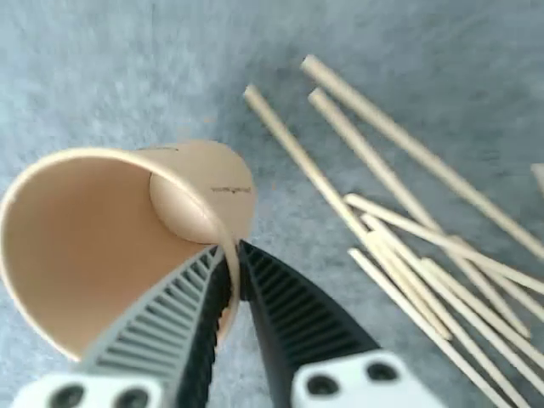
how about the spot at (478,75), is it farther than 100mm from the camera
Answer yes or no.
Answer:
Yes.
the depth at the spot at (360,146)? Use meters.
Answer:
0.221m.
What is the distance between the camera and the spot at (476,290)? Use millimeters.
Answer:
225mm.
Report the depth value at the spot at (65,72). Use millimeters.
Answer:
231mm.
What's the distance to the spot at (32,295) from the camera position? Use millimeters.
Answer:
140mm.
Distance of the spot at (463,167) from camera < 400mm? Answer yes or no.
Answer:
Yes.
